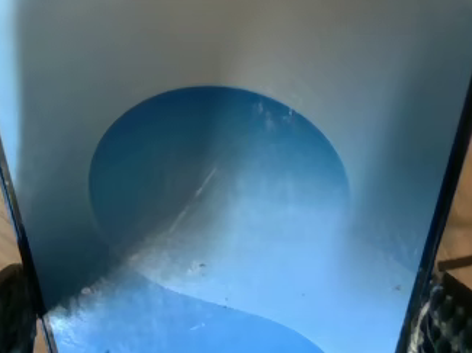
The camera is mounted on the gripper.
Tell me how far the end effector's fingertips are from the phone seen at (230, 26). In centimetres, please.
5.7 centimetres
